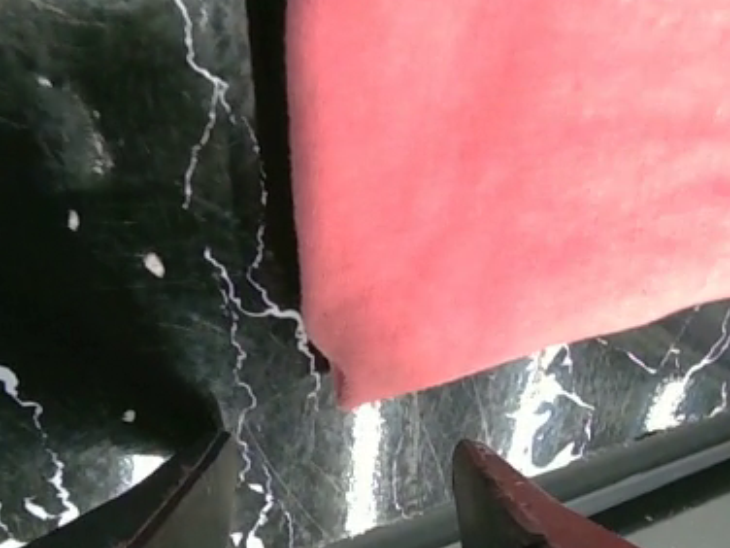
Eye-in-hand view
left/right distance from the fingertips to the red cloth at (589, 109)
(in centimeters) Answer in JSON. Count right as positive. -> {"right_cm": 4.3}
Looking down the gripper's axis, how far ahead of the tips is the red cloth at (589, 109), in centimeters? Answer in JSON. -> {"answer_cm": 3.6}
